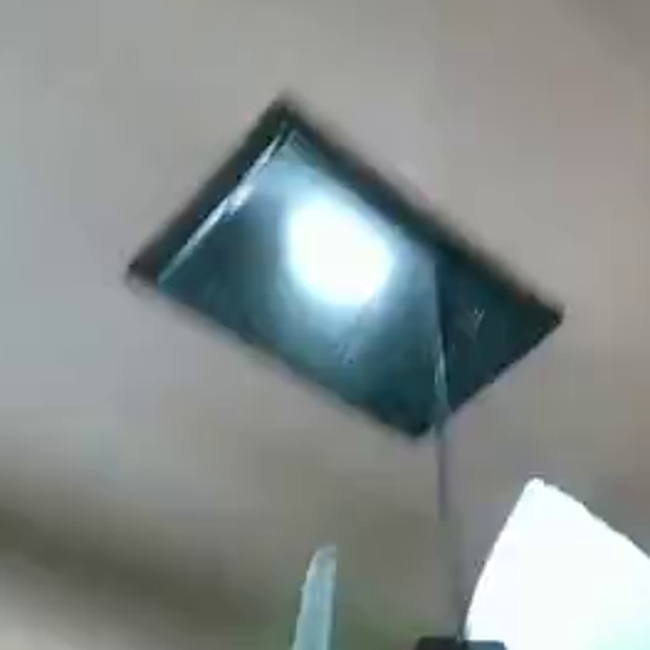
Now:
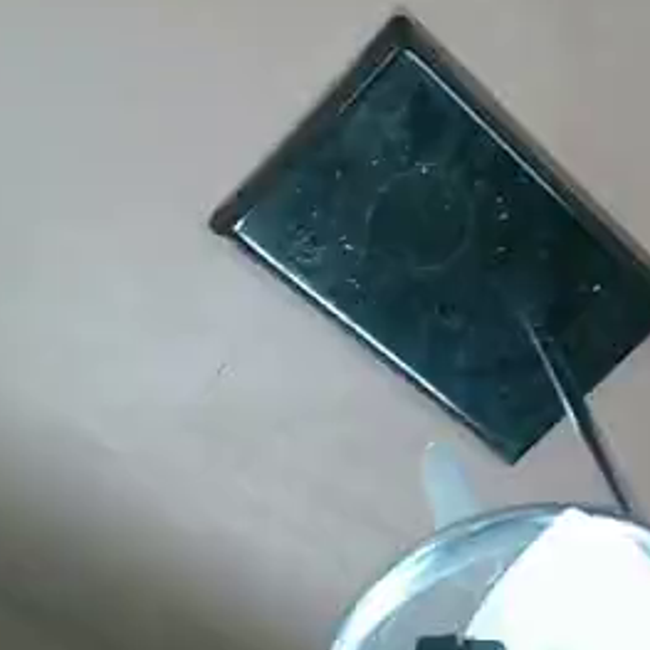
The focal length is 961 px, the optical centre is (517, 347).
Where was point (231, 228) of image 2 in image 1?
[151, 278]
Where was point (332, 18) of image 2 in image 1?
[224, 100]
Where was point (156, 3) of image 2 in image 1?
[58, 94]
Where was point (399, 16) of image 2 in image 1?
[280, 101]
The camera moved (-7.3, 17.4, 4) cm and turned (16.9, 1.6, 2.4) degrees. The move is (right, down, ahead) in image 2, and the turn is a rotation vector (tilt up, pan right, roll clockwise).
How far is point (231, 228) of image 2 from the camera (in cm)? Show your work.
Same point in image 1: (151, 278)
Lens distortion: small
Without the rotation = (151, 278) rotated by (-16.9, -1.6, -2.4) degrees = (113, 583)
Disparity in y = 583 - 228 = 355 px
Pixels from centre = 583 - 347 = 236 px
Depth = (focal length * move down - pixels from centre * move ahead) / disparity = (961 * 17.4 - 236 * 4) / 355 = (16721.4 - 944) / 355 = 15777.4 / 355 = 44.4 cm
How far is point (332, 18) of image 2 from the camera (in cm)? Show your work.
Same point in image 1: (224, 100)
Lens distortion: small
Without the rotation = (224, 100) rotated by (-16.9, -1.6, -2.4) degrees = (199, 400)
Disparity in y = 400 - 18 = 382 px
Pixels from centre = 400 - 347 = 53 px
Depth = (focal length * move down - pixels from centre * move ahead) / disparity = (961 * 17.4 - 53 * 4) / 382 = (16721.4 - 212) / 382 = 16509.4 / 382 = 43.2 cm
